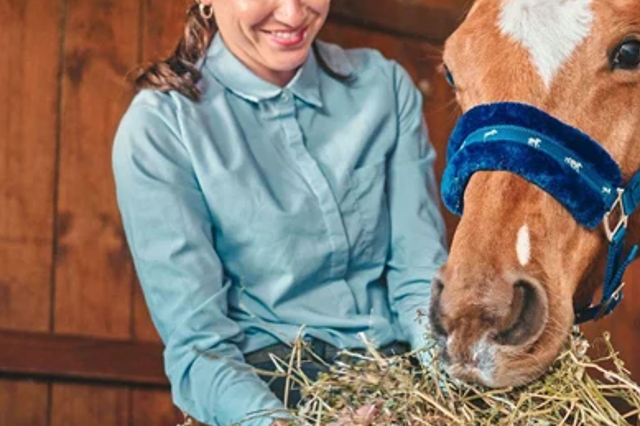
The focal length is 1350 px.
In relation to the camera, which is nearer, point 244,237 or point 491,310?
point 491,310

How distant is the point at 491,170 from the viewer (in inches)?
69.5

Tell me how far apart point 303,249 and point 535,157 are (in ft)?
1.20

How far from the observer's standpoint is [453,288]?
1.64 metres

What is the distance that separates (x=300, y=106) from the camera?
203 cm

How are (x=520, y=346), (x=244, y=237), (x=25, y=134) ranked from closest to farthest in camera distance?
1. (x=520, y=346)
2. (x=244, y=237)
3. (x=25, y=134)

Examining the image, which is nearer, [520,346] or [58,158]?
[520,346]

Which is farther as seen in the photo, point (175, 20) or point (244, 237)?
point (175, 20)

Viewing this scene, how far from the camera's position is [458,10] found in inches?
147

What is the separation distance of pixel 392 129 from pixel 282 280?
1.07ft

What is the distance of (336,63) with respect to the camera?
210cm

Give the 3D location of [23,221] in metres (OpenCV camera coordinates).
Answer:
(-0.67, 0.02, 3.19)

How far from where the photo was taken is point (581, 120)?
185 cm

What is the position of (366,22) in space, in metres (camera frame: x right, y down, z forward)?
(0.12, -0.51, 3.62)

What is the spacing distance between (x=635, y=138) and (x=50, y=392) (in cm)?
170

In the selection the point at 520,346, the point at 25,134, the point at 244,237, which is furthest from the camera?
the point at 25,134

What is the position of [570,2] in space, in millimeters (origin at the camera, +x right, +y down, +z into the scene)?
(350, -296, 1883)

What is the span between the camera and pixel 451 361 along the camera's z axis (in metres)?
1.59

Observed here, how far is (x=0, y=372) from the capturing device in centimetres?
310

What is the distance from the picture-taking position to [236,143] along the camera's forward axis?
6.38 ft

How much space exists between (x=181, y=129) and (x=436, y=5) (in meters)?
1.96

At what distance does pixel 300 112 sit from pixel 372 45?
1640mm

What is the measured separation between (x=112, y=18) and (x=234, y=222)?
1598 mm
